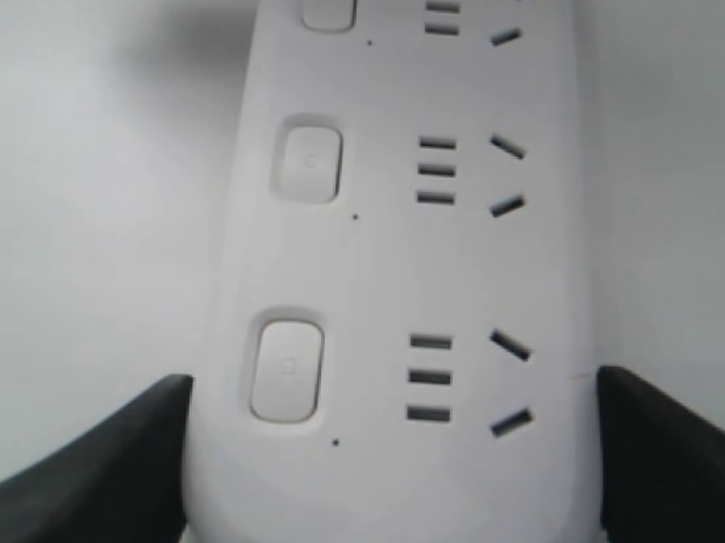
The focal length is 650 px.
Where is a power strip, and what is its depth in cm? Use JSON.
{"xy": [405, 433], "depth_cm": 10.2}
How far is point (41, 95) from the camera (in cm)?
17.0
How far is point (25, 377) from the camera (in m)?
0.14
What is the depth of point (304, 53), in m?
0.13
